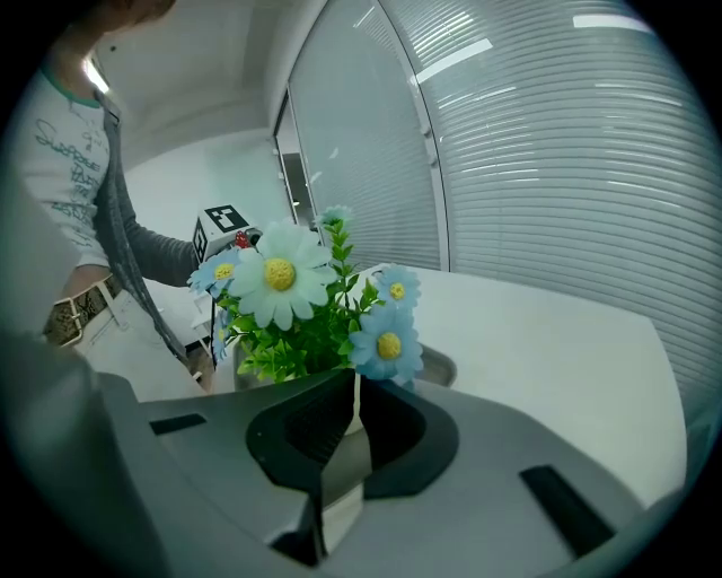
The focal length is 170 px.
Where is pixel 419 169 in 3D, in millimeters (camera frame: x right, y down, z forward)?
(198, -397, 500)

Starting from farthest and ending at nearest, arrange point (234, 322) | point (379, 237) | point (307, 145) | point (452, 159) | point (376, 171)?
1. point (307, 145)
2. point (379, 237)
3. point (376, 171)
4. point (452, 159)
5. point (234, 322)

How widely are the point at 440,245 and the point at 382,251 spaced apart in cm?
34.2

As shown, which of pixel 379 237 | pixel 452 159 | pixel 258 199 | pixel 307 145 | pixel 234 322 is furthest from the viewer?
pixel 258 199

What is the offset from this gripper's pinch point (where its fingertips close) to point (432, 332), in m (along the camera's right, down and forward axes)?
(0.119, 0.019, 0.144)

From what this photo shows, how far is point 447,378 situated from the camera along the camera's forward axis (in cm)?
16.3

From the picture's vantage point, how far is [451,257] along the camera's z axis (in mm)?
538

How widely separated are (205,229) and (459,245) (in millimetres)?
628

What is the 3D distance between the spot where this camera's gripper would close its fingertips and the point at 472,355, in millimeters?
176

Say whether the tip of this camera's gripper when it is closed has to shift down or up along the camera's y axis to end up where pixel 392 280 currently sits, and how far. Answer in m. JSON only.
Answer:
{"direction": "up", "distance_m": 0.057}

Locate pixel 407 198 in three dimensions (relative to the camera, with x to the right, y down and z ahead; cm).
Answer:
(17.7, -33.3, 59.1)

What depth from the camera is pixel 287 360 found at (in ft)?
0.331

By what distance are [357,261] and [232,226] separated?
0.905 meters

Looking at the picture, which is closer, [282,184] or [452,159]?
[452,159]

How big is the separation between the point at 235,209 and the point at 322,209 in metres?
1.115

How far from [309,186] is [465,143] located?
123.9 centimetres

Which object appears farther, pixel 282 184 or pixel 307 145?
pixel 282 184

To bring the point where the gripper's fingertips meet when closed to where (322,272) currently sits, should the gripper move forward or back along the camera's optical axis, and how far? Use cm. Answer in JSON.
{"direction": "back", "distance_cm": 4.7}

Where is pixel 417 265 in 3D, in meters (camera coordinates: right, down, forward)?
(0.236, -0.085, 0.683)

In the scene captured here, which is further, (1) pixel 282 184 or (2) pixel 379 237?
(1) pixel 282 184

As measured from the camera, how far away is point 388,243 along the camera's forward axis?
780 millimetres

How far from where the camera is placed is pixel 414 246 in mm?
663

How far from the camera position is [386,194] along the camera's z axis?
671 millimetres

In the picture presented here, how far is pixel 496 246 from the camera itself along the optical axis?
0.409 metres

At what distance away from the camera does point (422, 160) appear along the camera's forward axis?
1.556ft

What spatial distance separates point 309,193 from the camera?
1.314m

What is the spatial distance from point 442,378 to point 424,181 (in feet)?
1.912
